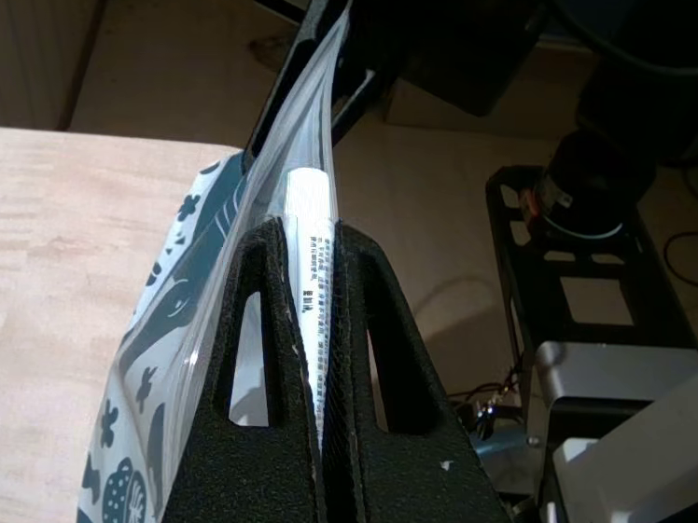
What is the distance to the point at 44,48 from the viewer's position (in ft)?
3.825

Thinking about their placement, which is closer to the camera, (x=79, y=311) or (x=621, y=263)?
(x=79, y=311)

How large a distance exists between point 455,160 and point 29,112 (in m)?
1.008

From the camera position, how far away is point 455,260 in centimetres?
139.1

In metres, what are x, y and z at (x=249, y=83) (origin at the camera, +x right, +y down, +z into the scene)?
(-0.272, -0.478, 1.614)

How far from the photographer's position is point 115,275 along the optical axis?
0.936ft

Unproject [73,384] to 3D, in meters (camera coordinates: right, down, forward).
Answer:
(-0.119, 0.054, 0.247)

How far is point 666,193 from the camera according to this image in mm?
1670

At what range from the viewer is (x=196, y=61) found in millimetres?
1629

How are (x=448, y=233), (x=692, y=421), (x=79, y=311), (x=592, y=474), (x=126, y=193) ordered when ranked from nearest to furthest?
(x=79, y=311) → (x=126, y=193) → (x=692, y=421) → (x=592, y=474) → (x=448, y=233)

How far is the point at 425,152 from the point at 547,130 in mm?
324

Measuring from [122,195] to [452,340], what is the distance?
1.020 meters

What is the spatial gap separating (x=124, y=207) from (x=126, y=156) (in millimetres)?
40

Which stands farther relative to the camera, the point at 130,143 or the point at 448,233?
the point at 448,233

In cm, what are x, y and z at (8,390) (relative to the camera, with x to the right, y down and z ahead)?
(-14.5, 5.5, 23.8)

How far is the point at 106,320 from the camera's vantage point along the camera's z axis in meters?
0.269

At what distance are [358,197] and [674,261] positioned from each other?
74.0 cm

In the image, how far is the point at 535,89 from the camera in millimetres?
1532

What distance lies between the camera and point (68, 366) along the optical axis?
251 millimetres

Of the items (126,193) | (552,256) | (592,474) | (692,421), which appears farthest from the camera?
(552,256)

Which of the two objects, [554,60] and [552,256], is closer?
[552,256]

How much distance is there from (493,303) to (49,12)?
3.666ft

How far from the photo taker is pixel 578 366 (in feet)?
1.754
